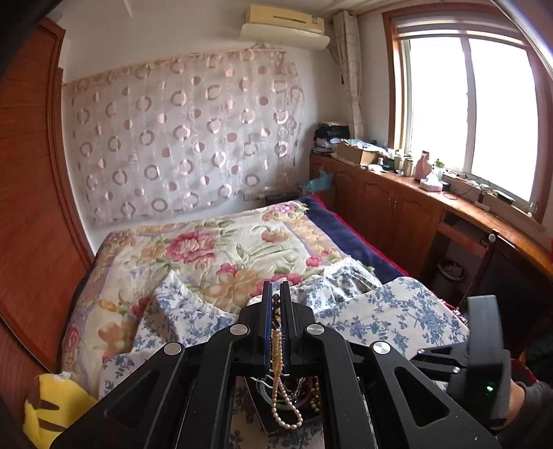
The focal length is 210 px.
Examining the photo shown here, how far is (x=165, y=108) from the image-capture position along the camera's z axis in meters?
1.416

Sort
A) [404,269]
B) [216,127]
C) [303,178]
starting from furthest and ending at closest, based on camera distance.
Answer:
1. [303,178]
2. [216,127]
3. [404,269]

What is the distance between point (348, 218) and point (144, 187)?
1895mm

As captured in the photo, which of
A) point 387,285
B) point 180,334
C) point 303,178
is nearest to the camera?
point 387,285

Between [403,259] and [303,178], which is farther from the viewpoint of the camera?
[303,178]

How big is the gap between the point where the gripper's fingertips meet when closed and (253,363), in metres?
0.065

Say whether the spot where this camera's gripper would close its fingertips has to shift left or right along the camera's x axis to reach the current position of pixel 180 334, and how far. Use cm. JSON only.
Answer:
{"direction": "left", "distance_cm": 28.0}

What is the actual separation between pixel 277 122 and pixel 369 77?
3.527ft

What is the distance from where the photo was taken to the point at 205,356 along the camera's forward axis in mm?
63

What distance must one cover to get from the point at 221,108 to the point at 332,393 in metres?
2.026

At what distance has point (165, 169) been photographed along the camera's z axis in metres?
1.668

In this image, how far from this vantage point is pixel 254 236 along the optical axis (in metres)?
1.152

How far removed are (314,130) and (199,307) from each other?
2057mm

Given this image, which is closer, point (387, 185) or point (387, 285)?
point (387, 285)

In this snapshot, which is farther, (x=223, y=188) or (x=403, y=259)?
(x=223, y=188)

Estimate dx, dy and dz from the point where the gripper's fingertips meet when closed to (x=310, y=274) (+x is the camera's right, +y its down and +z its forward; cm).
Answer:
(13.7, 12.3, 70.3)

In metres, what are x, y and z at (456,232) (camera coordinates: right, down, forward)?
(1.057, -0.015, 0.916)

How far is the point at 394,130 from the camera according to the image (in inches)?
60.73

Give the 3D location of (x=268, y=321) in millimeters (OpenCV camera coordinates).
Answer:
(-4, 38, 89)

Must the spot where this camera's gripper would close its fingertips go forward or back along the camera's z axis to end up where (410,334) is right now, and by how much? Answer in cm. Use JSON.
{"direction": "forward", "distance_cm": 16.8}

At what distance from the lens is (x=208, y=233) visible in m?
1.172

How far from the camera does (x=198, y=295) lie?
750mm

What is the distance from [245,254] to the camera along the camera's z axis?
1.020 metres

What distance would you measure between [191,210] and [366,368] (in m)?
2.099

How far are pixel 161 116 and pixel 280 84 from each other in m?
1.135

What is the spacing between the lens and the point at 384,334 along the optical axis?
0.310 meters

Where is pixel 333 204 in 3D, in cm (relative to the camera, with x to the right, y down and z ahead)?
(54.3, -29.3, 194.9)
